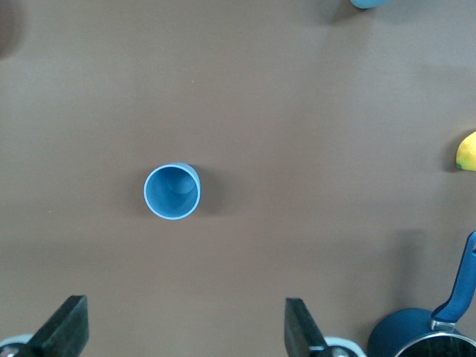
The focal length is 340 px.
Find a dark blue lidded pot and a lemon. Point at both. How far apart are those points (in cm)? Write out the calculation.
Dark blue lidded pot: pixel (435, 348), depth: about 53.5 cm
Lemon: pixel (472, 148), depth: about 51.0 cm
Offset across the image: about 32.1 cm
Depth offset = 53.5 - 51.0 = 2.5 cm
Straight-line distance = sqrt(offset across the image^2 + depth offset^2) = sqrt(32.1^2 + 2.5^2) = 32.2 cm
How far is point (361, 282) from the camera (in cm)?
59.6
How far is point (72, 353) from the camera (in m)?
0.13
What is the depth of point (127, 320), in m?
0.62
